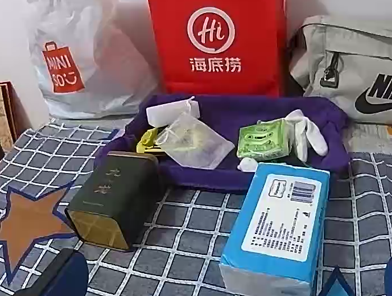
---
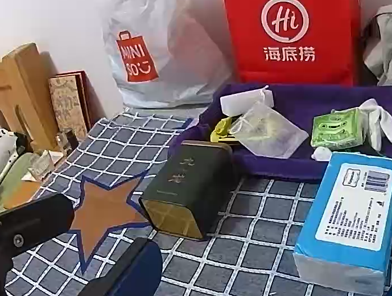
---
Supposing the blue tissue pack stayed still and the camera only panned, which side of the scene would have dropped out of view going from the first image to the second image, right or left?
Right.

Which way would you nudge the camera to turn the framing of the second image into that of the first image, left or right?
Right.

